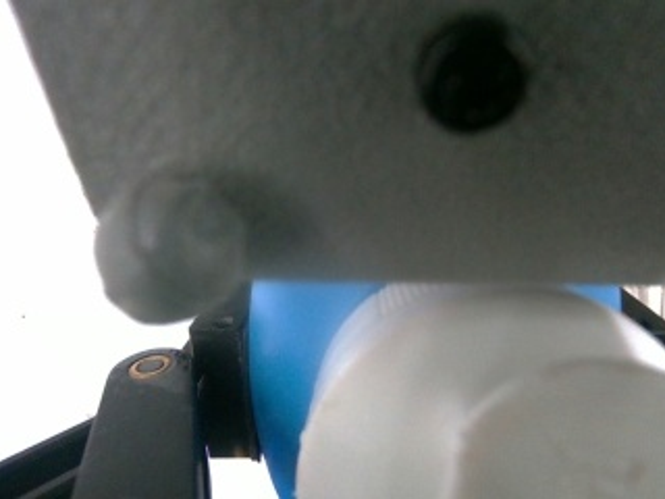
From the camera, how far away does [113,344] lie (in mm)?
300

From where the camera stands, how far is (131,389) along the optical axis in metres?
0.078

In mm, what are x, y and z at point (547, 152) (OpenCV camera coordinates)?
(22, -10, 44)

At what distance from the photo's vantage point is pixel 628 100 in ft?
0.133

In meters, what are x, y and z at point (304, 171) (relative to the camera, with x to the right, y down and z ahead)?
(-0.003, -0.008, 0.046)

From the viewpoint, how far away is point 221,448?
9.3 centimetres

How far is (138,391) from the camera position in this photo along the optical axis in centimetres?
7.7

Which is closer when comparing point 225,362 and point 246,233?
point 246,233

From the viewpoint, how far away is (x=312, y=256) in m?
0.052

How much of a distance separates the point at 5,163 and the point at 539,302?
32.2 centimetres

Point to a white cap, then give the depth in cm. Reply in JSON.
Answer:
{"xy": [516, 416], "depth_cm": 5.0}

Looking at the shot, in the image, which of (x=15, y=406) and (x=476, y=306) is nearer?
(x=476, y=306)

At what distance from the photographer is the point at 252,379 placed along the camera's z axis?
0.299ft

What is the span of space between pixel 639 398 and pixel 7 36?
1.131 ft

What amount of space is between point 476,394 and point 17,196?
0.317 meters

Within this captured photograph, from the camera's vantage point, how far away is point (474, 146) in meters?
0.044

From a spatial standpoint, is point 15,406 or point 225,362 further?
point 15,406
